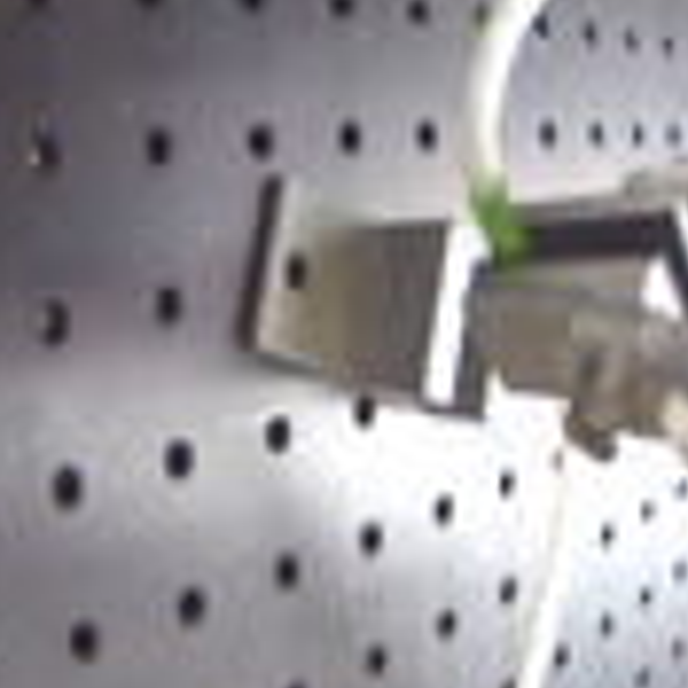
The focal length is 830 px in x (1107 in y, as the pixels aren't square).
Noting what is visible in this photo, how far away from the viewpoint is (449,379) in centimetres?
17.5

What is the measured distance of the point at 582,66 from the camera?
24.3 cm

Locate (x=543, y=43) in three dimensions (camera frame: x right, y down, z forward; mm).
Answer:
(59, -66, 232)

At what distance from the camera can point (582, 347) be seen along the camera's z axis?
0.371ft

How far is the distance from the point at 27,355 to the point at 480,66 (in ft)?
0.30

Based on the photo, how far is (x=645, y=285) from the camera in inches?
4.33

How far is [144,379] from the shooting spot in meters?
0.16

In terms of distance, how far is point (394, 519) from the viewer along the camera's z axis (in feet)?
0.67

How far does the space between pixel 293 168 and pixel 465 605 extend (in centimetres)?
10.3

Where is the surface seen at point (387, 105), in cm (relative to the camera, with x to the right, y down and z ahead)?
(1.1, -4.4, 19.7)

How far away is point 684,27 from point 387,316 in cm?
17.5

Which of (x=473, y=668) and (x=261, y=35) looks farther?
(x=473, y=668)

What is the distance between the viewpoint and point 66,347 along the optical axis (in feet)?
0.50

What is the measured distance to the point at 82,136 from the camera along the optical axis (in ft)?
0.50

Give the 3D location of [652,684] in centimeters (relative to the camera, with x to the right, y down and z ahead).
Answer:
(11.7, 9.7, 28.7)

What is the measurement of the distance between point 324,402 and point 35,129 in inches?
3.17

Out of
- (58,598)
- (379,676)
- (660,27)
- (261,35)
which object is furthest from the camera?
(660,27)

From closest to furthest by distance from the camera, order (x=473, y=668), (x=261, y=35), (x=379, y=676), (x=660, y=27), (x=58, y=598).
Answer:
(x=58, y=598) < (x=261, y=35) < (x=379, y=676) < (x=473, y=668) < (x=660, y=27)

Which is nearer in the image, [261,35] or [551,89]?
[261,35]

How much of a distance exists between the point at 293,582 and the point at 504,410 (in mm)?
57

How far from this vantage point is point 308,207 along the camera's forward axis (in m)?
0.18

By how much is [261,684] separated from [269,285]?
0.07 meters
